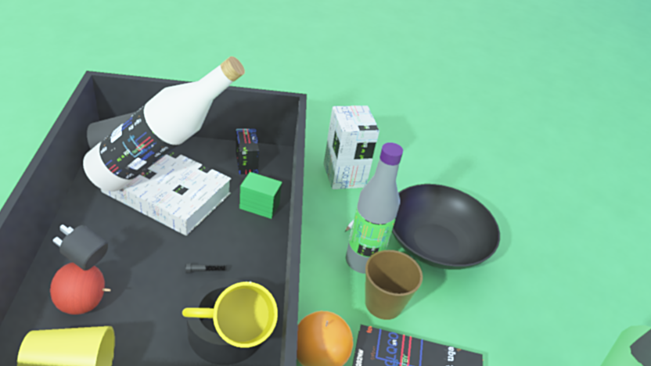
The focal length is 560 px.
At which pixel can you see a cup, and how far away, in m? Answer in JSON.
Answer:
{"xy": [67, 352], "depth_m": 0.654}

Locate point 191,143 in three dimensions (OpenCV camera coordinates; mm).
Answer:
(-258, -76, 1077)

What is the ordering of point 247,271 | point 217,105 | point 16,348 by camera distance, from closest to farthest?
point 16,348
point 247,271
point 217,105

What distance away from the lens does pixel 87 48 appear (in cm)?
128.8

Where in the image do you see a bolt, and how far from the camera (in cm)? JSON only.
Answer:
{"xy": [203, 267], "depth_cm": 84.5}

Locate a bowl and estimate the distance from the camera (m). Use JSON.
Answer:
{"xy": [444, 227], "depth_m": 0.992}

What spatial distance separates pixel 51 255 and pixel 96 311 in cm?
13.2

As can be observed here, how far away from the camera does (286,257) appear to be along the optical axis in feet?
2.939

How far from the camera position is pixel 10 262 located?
2.485 ft

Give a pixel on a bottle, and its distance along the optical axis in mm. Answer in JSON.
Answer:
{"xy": [375, 209], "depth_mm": 804}

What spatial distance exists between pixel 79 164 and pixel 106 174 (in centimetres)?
16.4

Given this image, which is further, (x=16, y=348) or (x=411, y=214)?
(x=411, y=214)

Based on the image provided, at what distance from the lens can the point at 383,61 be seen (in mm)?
1418

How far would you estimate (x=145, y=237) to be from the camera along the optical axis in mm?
890

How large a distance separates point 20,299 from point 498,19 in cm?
147.8

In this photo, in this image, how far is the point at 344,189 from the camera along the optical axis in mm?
1039

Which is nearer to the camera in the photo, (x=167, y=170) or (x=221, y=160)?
(x=167, y=170)

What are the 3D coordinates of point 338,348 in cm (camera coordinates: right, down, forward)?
(1.6, 21.1, 71.7)

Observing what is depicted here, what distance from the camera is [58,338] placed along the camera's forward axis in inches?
26.22

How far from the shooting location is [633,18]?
184.5cm

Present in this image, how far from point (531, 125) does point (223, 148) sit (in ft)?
2.296
